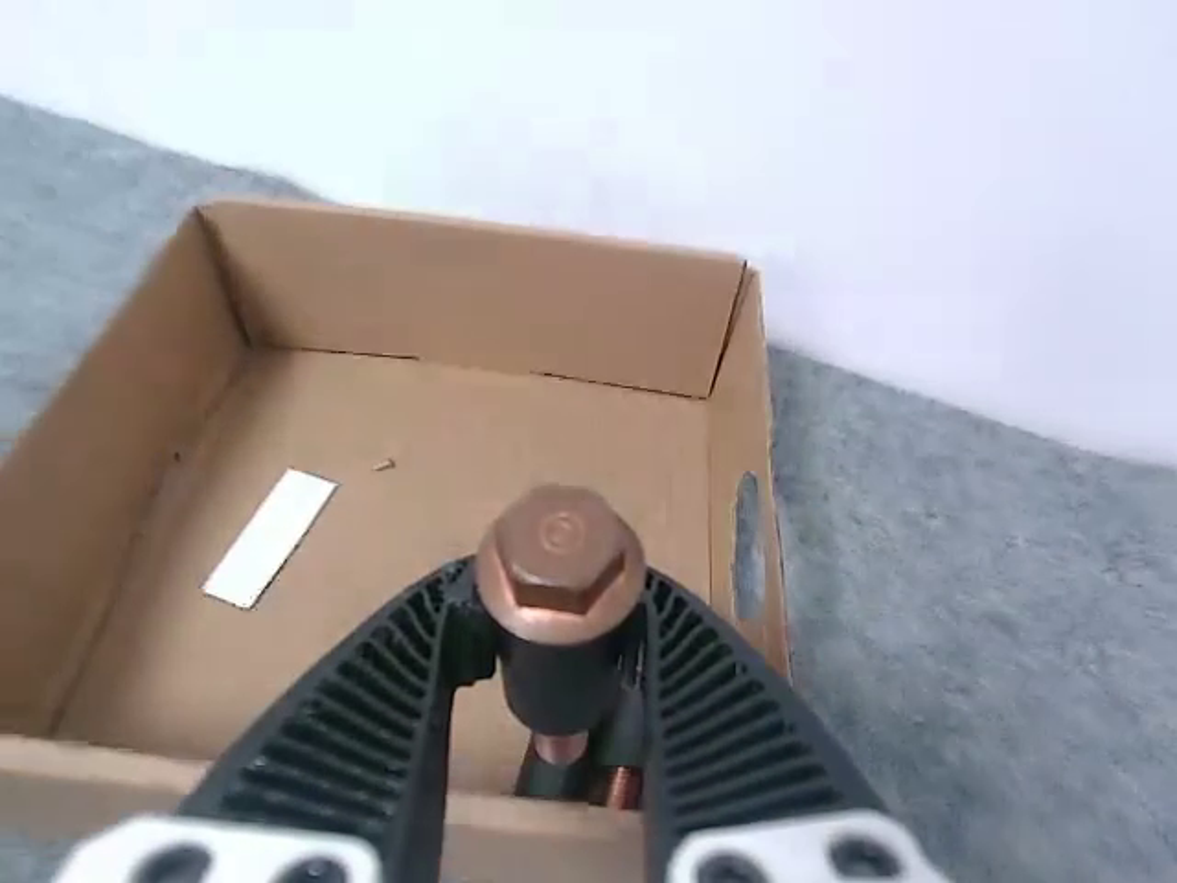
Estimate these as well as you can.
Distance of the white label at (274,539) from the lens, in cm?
Its depth is about 27.0cm.
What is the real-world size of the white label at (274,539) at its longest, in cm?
It's 5.1cm long.
